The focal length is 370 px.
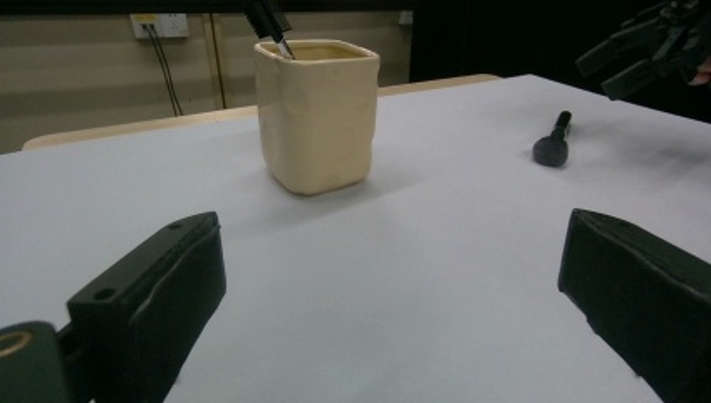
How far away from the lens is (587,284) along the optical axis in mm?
81

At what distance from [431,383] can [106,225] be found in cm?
24.5

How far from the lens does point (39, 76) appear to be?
3.582ft

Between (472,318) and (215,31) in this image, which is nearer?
(472,318)

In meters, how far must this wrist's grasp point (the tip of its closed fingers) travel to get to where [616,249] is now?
0.059

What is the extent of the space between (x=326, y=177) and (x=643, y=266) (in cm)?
24.5

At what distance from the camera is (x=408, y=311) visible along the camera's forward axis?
0.211m

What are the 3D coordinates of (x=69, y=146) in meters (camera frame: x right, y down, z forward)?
(-0.286, -0.055, 0.360)

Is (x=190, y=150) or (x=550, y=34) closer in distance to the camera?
(x=190, y=150)

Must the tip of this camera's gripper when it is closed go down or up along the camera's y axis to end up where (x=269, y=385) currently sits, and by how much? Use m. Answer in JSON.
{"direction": "down", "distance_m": 0.079}

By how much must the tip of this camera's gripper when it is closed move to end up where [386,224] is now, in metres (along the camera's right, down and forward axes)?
(0.014, 0.010, 0.167)

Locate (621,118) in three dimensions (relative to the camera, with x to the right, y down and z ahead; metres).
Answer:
(0.378, -0.119, 0.515)

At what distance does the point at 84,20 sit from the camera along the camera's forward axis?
3.606ft

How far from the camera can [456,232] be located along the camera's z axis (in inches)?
10.82

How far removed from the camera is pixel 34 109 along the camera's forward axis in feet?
3.674

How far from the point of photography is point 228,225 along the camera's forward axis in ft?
0.884

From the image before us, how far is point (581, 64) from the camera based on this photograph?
0.449m

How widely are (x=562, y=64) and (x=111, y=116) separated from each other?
4.950 ft

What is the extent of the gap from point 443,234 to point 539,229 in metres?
0.079

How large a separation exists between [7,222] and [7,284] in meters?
0.074

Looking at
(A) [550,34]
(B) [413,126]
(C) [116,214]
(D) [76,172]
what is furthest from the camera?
(A) [550,34]

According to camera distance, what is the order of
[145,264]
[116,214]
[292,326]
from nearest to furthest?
[145,264], [292,326], [116,214]

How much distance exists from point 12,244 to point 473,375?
30.0 centimetres

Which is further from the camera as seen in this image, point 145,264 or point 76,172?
point 76,172

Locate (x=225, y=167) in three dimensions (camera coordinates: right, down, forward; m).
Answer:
(-0.123, -0.033, 0.342)

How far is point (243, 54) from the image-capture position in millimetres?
1447

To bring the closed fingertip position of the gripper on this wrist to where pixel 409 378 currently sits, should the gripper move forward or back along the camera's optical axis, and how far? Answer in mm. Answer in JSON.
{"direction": "forward", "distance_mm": 62}
